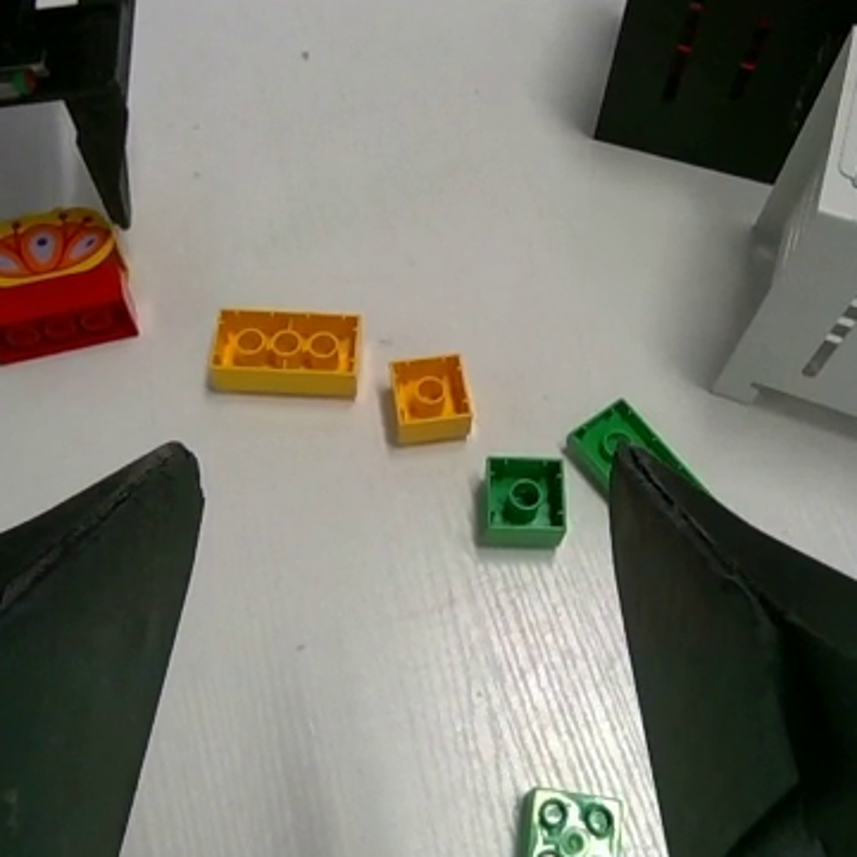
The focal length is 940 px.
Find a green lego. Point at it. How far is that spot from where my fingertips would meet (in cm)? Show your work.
Where the fingertips would meet: at (404, 467), depth ≈ 14.9 cm
Green lego: at (572, 832), depth ≈ 32.2 cm
Forward = object depth − fingertip depth = 32.2 − 14.9 = 17.3 cm
Right of the fingertips ≈ 5.1 cm
Down from the fingertips ≈ 14.6 cm
Total distance = √(forward² + right² + down²) = √(17.3² + 5.1² + 14.6²) = 23.2 cm
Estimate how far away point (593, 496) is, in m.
0.40
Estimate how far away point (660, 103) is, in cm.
47.7
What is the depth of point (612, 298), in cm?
45.7
